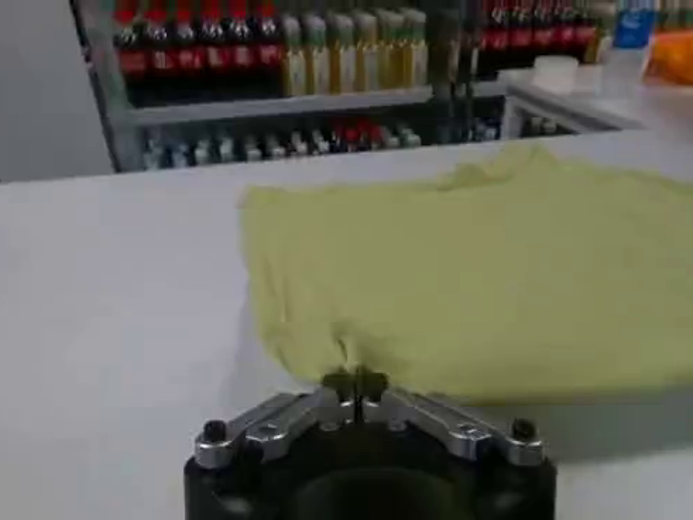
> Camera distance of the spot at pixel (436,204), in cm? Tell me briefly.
Measured from the camera, the spot at pixel (436,204) is 52.3 cm away.
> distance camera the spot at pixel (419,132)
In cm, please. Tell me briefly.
Along the camera's viewing axis, the spot at pixel (419,132) is 154.7 cm out.
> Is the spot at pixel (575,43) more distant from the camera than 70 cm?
Yep.
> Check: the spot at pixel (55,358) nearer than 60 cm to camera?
Yep.
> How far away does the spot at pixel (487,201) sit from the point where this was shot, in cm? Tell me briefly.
The spot at pixel (487,201) is at a depth of 52.4 cm.
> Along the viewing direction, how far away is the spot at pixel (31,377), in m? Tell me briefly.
The depth of the spot at pixel (31,377) is 0.310 m.
